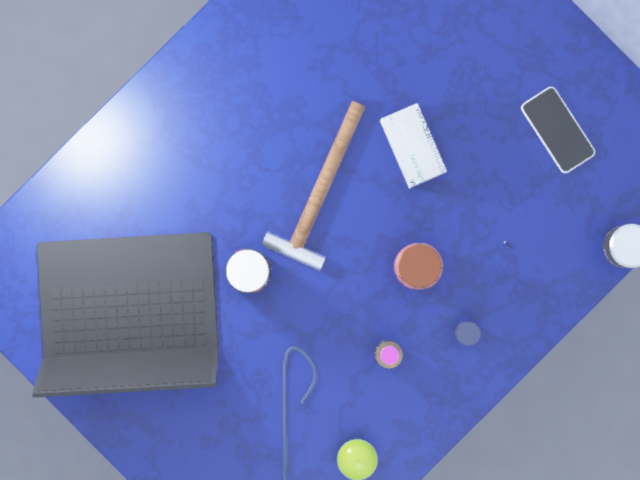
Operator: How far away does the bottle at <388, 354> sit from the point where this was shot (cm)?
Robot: 416
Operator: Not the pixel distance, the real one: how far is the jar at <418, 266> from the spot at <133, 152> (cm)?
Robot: 55
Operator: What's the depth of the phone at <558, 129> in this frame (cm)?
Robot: 428
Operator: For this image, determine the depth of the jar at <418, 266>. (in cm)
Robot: 415
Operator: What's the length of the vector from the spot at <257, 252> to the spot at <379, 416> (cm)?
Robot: 36
